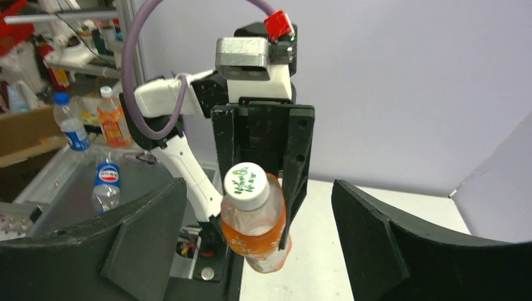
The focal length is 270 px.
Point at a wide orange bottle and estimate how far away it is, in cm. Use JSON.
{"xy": [253, 209], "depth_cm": 18.7}
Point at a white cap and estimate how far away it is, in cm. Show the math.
Pixel: (246, 185)
Edges: (236, 164), (258, 207)
Size in pixels = √((258 − 236)² + (207 − 164)²) = 48 px
Actual size ≈ 3.3 cm
Depth = focal length × actual size ÷ size in pixels = 270 × 3.3 ÷ 48 = 18.6 cm
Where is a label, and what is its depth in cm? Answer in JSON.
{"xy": [108, 170], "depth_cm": 77.3}
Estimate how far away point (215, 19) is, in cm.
60.1
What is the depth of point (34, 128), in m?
1.106
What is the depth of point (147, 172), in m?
0.844
